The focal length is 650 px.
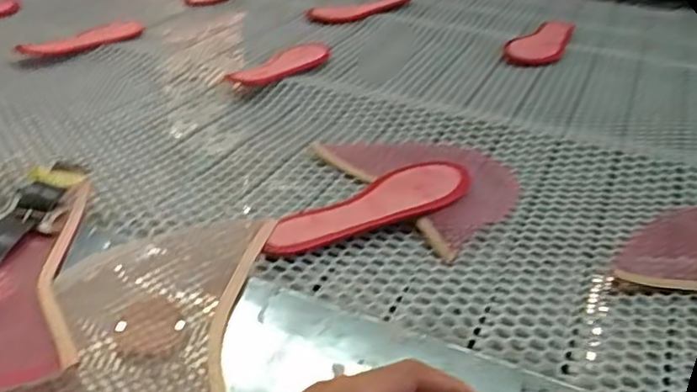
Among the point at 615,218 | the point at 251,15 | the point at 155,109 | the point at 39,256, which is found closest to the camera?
the point at 39,256

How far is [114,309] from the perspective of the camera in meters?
0.46

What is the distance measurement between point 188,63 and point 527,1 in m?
0.70

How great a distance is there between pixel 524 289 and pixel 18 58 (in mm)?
788

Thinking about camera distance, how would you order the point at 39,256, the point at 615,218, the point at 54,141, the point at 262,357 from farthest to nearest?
the point at 54,141 > the point at 615,218 > the point at 39,256 > the point at 262,357

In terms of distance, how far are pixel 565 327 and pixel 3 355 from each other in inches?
15.58

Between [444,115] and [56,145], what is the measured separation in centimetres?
45.2

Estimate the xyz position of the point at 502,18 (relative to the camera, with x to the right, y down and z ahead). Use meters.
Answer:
(0.287, -0.331, 1.203)

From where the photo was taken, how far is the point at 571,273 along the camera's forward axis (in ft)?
1.81

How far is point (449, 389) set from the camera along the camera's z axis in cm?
34.0

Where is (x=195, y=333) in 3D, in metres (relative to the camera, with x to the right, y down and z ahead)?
(-0.104, 0.094, 0.441)

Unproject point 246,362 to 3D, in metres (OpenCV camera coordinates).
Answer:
(-0.069, 0.113, 0.439)

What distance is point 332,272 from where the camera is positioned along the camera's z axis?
539 millimetres

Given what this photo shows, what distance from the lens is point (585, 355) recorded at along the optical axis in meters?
0.46

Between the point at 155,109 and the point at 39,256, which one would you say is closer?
the point at 39,256

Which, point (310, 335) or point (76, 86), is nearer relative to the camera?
point (310, 335)

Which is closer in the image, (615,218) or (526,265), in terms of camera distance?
(526,265)

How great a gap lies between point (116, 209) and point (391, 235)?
25.6cm

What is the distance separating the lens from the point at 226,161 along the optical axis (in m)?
0.71

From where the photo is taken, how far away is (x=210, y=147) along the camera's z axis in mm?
746

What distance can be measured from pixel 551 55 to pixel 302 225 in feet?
2.00

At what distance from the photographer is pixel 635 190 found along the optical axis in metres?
0.66

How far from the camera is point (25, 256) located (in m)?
0.51
